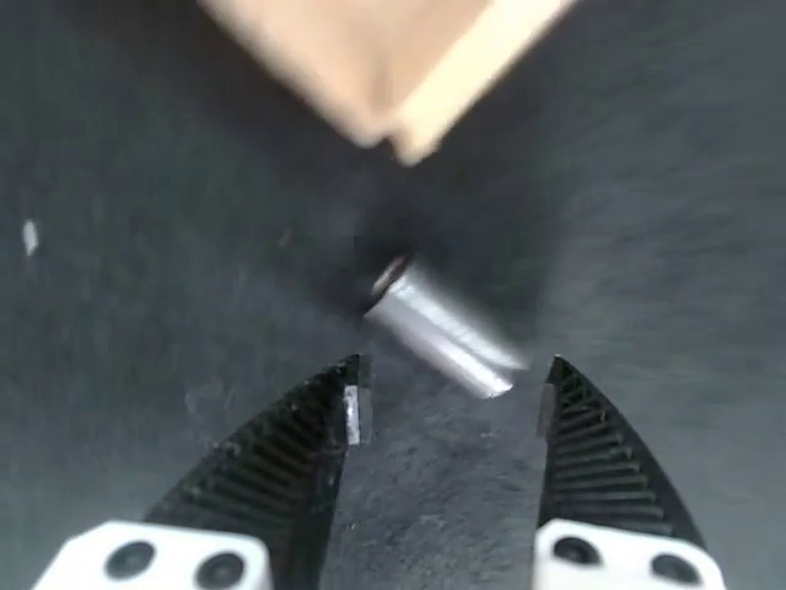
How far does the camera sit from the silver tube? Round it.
The silver tube lies at roughly 13 centimeters from the camera.
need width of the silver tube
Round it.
A gripper closing on the silver tube needs an opening of about 2 centimeters.
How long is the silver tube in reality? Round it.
The real-world length of the silver tube comes to approximately 4 centimeters.
